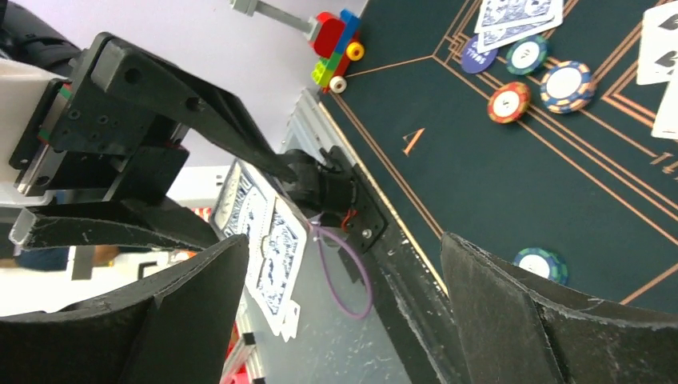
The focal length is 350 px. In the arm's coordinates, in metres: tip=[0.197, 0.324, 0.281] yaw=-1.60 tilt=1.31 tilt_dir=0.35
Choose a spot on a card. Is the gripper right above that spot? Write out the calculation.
Card: at (657, 56)
Where the gripper would land: (586, 280)
Offset right in the image ≈ 0.086 m
Offset up in the image ≈ 0.170 m
Image right, in the arm's axes = (cos(yaw), sin(yaw)) = (cos(-1.60), sin(-1.60)) = (-0.029, -1.000)
Image up, in the arm's axes = (-sin(yaw), cos(yaw)) = (1.000, -0.029)
Move = offset right · image right + offset up · image up = 0.086 · (-0.029, -1.000) + 0.170 · (1.000, -0.029) = (0.168, -0.091) m
Goal = tip + move = (0.197, 0.324) + (0.168, -0.091) = (0.365, 0.233) m
Distance to move = √(0.168² + (-0.091)²) = 0.191 m
Lined up (within 0.02 m)? 0.191 ≥ 0.02, so no
